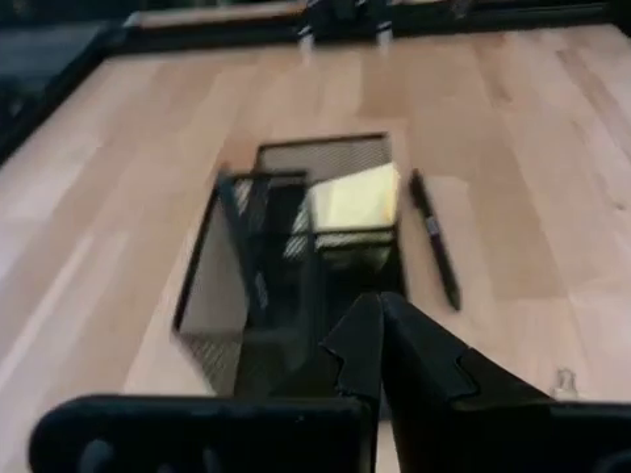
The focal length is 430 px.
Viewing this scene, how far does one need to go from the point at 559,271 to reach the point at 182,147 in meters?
0.370

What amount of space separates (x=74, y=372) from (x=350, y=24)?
1.745 ft

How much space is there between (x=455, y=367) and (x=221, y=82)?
549 mm

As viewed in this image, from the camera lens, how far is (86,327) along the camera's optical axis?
0.302m

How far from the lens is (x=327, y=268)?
288 mm

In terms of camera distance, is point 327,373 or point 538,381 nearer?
point 327,373

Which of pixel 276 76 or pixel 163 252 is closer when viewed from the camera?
pixel 163 252

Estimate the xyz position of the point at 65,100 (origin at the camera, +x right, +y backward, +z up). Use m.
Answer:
(-0.325, -0.565, 0.177)

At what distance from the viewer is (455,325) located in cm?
26.7

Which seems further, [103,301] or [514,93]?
[514,93]

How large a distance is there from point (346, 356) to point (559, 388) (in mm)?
218

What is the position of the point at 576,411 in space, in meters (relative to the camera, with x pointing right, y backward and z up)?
(0.021, -0.034, -0.014)

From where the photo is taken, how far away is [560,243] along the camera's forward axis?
302 mm

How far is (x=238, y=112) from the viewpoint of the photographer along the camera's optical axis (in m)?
0.491

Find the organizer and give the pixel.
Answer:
(289, 263)

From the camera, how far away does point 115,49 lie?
643 mm

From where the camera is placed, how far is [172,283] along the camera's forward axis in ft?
1.055

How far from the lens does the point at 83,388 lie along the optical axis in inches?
10.57
